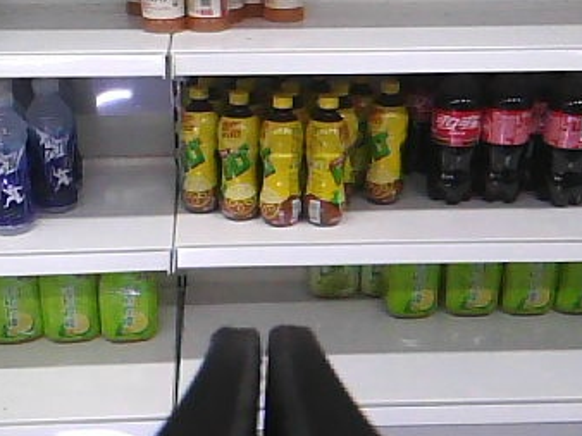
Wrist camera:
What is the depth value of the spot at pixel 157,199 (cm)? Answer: 142.9 centimeters
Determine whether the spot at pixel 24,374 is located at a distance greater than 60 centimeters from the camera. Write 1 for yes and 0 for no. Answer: 1
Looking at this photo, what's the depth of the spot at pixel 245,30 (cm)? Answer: 126.9 centimeters
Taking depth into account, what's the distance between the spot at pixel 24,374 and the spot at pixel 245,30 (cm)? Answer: 66.6 centimeters
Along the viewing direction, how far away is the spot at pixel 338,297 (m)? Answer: 1.632 meters
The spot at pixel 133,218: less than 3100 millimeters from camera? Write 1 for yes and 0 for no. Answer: 1
